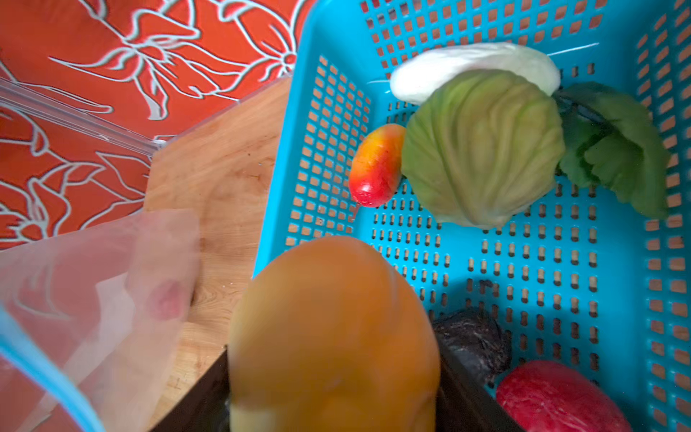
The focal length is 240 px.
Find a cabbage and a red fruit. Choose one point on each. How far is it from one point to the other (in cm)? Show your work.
Cabbage: pixel (483, 146), depth ≈ 13.5 cm
Red fruit: pixel (548, 396), depth ≈ 12.9 cm
Offset across the image ≈ 13.1 cm
Depth offset = 13.5 - 12.9 = 0.6 cm
Straight-line distance = √(offset across the image² + depth offset²) = √(13.1² + 0.6²) = 13.1 cm
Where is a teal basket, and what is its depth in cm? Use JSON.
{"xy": [584, 267], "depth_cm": 16.7}
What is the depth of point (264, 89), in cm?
44.9
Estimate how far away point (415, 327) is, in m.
0.066
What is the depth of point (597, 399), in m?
0.126
